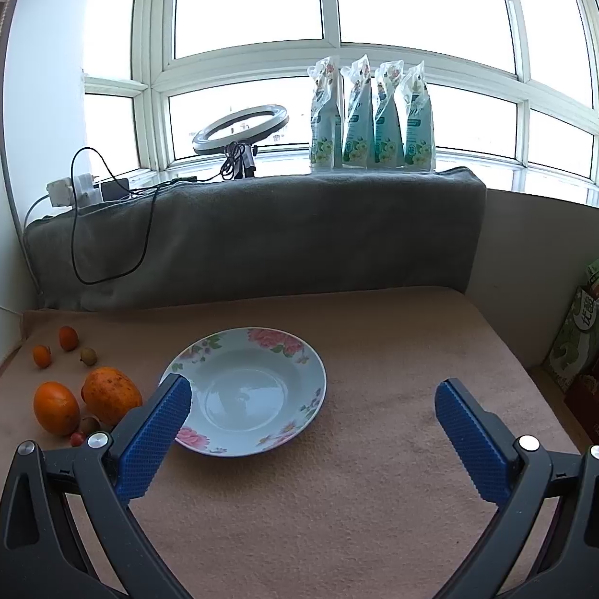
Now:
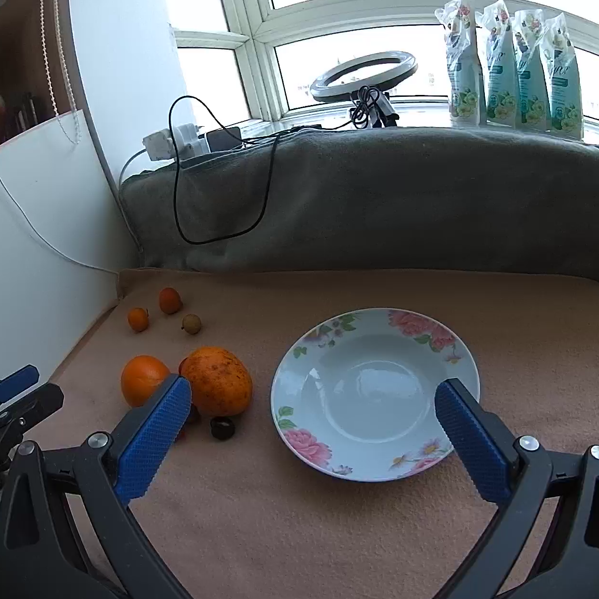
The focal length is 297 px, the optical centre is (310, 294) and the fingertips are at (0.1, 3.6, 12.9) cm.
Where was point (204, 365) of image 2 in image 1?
[100, 379]
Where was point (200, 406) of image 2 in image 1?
[99, 414]
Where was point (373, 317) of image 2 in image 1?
[235, 335]
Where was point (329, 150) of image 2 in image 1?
[196, 200]
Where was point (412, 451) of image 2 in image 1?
[275, 432]
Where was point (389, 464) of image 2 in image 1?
[256, 443]
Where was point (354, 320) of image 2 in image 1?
[219, 339]
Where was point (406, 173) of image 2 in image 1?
[258, 216]
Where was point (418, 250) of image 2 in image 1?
[273, 279]
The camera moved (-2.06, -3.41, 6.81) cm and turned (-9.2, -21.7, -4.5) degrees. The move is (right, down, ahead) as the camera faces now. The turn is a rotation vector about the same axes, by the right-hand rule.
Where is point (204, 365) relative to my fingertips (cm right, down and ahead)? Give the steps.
Match in image 1: (100, 379)
Lens distortion: too large to triangulate
Depth by eye ≈ 25.1 cm
Right of the camera ≈ -9.7 cm
Down from the camera ≈ 6.4 cm
Offset = (right, down, depth) − fingertips = (-9.7, 6.4, 25.1) − (0.1, 3.6, 12.9) = (-9.8, 2.8, 12.2) cm
Between the fingers? no
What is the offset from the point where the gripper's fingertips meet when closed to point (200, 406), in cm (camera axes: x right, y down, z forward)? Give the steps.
Match in image 1: (99, 414)
Lens distortion: too large to triangulate
Depth by eye ≈ 25.7 cm
Right of the camera ≈ -10.6 cm
Down from the camera ≈ 10.8 cm
Offset = (right, down, depth) − fingertips = (-10.6, 10.8, 25.7) − (0.1, 3.6, 12.9) = (-10.7, 7.2, 12.8) cm
Between the fingers? no
